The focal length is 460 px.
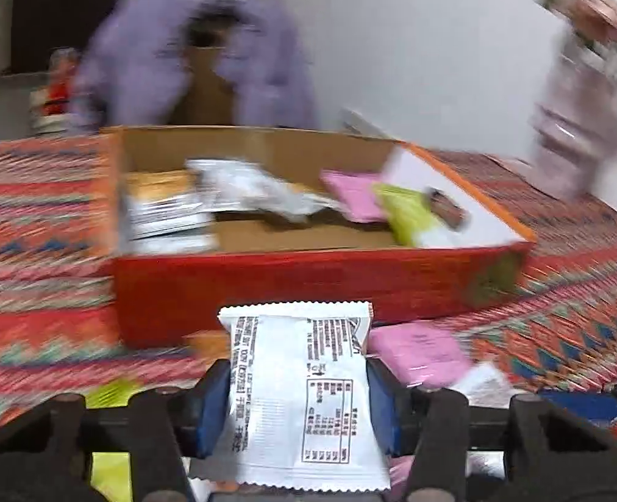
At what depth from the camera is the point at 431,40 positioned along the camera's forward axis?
45.51 inches

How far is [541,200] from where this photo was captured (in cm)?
66.3

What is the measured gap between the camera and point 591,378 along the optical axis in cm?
31.0

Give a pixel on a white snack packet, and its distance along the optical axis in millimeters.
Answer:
[303, 388], 132 millimeters

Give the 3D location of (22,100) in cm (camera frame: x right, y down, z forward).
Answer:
(-221.1, -117.7, 290.2)

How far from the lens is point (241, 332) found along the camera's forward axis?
0.146 meters

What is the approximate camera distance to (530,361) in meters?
0.318

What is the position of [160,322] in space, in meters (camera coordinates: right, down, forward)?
(-0.085, 0.041, 0.250)

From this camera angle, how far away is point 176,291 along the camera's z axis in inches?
9.50

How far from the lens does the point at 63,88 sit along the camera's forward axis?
1.270m

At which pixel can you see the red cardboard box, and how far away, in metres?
[303, 288], 0.273 metres

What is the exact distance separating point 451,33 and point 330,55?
0.692 meters

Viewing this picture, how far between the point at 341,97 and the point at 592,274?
1307mm

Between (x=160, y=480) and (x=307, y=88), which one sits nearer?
(x=160, y=480)

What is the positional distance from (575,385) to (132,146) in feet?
1.435

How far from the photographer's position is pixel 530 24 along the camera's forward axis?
84.2 centimetres

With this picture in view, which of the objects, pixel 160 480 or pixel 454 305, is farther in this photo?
pixel 454 305

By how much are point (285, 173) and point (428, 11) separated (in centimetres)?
96.9

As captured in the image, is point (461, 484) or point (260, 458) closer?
point (461, 484)
